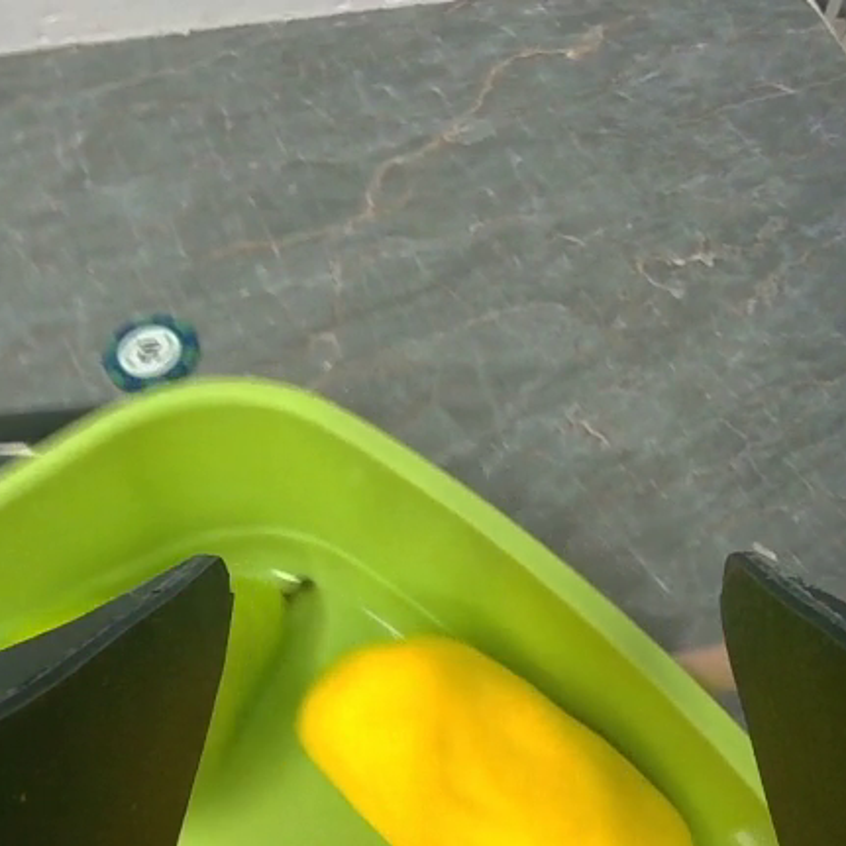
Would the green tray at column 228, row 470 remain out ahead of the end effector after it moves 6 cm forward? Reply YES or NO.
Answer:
YES
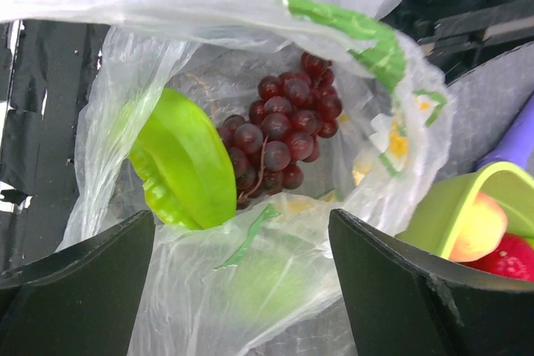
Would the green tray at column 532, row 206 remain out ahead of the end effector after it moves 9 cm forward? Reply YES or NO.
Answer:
YES
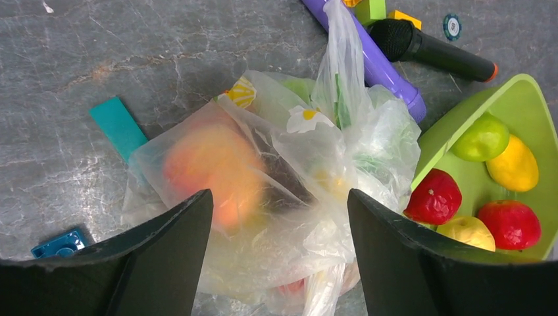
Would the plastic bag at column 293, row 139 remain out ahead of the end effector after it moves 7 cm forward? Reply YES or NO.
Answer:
NO
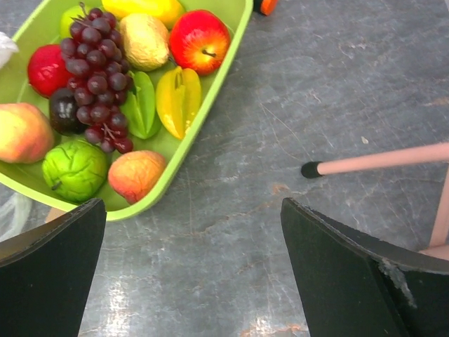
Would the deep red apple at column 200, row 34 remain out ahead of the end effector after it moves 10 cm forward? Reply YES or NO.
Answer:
YES
